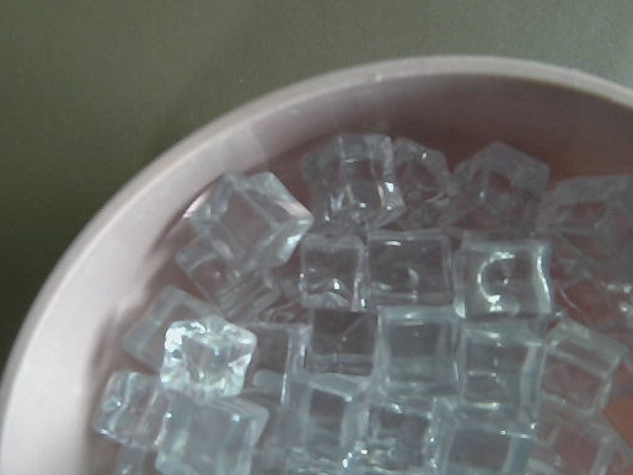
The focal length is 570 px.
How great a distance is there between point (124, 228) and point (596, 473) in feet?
0.507

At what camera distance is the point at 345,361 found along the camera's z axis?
16.5 centimetres

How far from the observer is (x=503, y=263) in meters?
0.163

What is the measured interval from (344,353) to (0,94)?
15.2cm

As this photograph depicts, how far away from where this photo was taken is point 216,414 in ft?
0.516

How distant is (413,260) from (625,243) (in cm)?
5.8

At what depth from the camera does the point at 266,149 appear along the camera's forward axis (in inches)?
5.88

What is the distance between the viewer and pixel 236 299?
0.534 ft

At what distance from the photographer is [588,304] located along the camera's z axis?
16.8cm

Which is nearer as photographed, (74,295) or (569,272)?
(74,295)

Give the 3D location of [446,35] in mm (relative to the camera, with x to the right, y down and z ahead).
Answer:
(48, -75, 212)

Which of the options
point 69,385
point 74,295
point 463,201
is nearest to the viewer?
point 74,295

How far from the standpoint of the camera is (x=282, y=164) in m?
0.166

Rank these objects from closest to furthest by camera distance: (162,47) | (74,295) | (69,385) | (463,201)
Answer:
(74,295)
(69,385)
(463,201)
(162,47)

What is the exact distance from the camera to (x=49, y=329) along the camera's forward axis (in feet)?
0.388

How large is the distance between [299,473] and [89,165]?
130 millimetres

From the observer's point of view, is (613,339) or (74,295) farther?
(613,339)

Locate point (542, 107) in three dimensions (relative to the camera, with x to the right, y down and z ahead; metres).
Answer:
(0.051, -0.029, 0.131)

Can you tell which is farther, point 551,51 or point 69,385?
point 551,51

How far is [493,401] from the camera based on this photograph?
0.166 metres

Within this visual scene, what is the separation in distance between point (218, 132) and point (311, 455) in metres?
0.102

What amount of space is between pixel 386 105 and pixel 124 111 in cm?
11.1

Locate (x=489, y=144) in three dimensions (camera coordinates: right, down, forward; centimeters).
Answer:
(5.0, -2.7, 16.5)
